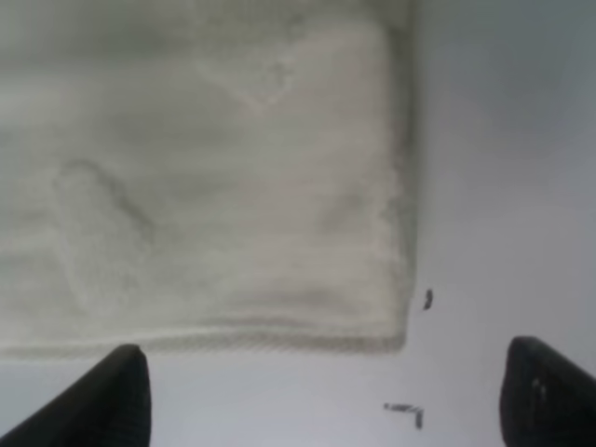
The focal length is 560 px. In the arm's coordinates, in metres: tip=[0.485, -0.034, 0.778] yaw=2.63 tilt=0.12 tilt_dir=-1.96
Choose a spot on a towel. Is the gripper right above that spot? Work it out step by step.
Towel: at (234, 186)
Where the gripper would land: (316, 298)
Gap right in the picture ~ -0.023 m
Gap up in the picture ~ 0.032 m
Picture right, in the arm's axes = (cos(yaw), sin(yaw)) = (cos(2.63), sin(2.63)) = (-0.872, 0.490)
Picture up, in the arm's axes = (-sin(yaw), cos(yaw)) = (-0.490, -0.872)
Move = gap right * picture right + gap up * picture up = -0.023 * (-0.872, 0.490) + 0.032 * (-0.490, -0.872) = (0.004, -0.039) m
Goal = tip + move = (0.485, -0.034) + (0.004, -0.039) = (0.489, -0.073) m
Distance to move = sqrt(0.004**2 + (-0.039)**2) = 0.039 m
Lined up (within 0.02 m)? 0.039 >= 0.02, so no
